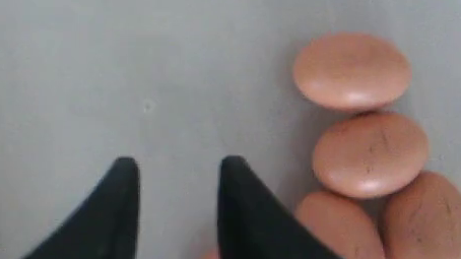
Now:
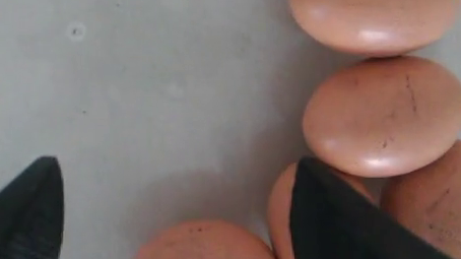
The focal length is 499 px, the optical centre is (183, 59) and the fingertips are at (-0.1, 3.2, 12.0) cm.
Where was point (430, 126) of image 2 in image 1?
[399, 155]
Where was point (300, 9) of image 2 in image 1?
[302, 83]
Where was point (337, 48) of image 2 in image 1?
[331, 107]
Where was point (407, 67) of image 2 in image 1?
[380, 117]
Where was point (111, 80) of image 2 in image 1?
[171, 141]
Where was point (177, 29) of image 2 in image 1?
[216, 103]
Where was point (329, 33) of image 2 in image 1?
[324, 97]
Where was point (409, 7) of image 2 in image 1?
[376, 76]
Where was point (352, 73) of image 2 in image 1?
[342, 124]
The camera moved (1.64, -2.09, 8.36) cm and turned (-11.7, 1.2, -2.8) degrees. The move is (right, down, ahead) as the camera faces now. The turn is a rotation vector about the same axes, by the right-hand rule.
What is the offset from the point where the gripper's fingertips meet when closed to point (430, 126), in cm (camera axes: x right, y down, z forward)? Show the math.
Same point in image 1: (399, 155)
Lens distortion: small
Corrected for the turn = (399, 155) rotated by (11.7, -1.2, 2.8) degrees = (380, 61)
Shift in y = 61 - 126 = -65 px
Pixels from centre = 61 - 59 = 2 px
Depth = (focal length · move down - pixels from centre · move ahead) / shift = (499 · (-2.09) - 2 · 8.36) / (-65) = (-1042.91 - 16.72) / (-65) = -1059.63 / (-65) = 16.3 cm
Right of the camera = (x - centre x) · depth / focal length = (430 - 183) · 16.3 / 499 = 8.1 cm
Down from the camera = (y - centre y) · depth / focal length = (126 - 59) · 16.3 / 499 = 2.2 cm
Offset = (right, down, depth) - fingertips = (8.1, 2.2, 16.3) - (-0.1, 3.2, 12.0) = (8.2, -1.0, 4.3) cm
Between the fingers? no
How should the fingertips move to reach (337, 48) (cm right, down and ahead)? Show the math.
Same point in image 1: (331, 107)
Lens distortion: small
Corrected for the turn = (331, 107) rotated by (11.7, -1.2, 2.8) degrees = (320, 12)
Shift in y = 12 - 48 = -36 px
Pixels from centre = 12 - 59 = -47 px
Depth = (focal length · move down - pixels from centre · move ahead) / shift = (499 · (-2.09) - (-47) · 8.36) / (-36) = (-1042.91 - (-392.92)) / (-36) = -649.99 / (-36) = 18.1 cm
Right of the camera = (x - centre x) · depth / focal length = (337 - 183) · 18.1 / 499 = 5.6 cm
Down from the camera = (y - centre y) · depth / focal length = (48 - 59) · 18.1 / 499 = -0.4 cm
Offset = (right, down, depth) - fingertips = (5.6, -0.4, 18.1) - (-0.1, 3.2, 12.0) = (5.7, -3.6, 6.1) cm
Between the fingers? no
